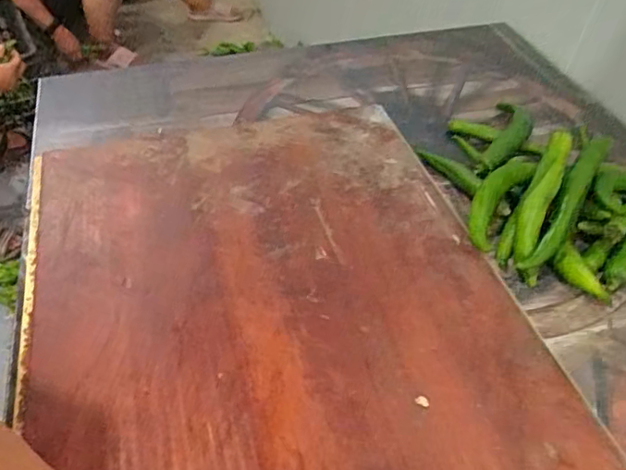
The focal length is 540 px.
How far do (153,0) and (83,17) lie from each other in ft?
1.484

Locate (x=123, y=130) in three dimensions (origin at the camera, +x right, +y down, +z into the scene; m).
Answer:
(-0.223, -0.122, 0.630)

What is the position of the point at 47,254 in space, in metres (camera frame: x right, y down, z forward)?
(-0.242, 0.018, 0.485)

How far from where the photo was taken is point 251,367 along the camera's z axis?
417 mm

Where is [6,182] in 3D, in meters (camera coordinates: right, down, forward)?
(-0.896, -0.152, 1.547)

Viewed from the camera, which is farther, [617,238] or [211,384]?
[617,238]

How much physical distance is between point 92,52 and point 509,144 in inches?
64.22

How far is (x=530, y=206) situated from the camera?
1.721 ft

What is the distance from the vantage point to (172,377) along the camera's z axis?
0.403 metres

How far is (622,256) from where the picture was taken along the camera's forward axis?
525 millimetres

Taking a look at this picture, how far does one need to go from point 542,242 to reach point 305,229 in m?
0.219

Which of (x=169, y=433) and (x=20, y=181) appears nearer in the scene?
(x=169, y=433)

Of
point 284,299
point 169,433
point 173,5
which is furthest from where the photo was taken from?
point 173,5

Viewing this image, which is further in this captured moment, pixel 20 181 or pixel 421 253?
pixel 20 181

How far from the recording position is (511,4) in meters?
0.987

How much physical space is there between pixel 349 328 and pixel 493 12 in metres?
0.776

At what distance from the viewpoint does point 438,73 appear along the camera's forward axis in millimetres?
790

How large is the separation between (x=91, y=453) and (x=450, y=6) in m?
0.843

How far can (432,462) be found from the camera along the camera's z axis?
1.234 feet

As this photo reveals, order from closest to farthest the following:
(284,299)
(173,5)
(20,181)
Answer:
(284,299)
(20,181)
(173,5)

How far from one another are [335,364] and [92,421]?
0.183 m

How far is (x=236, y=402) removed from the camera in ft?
1.294

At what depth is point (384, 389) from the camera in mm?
414
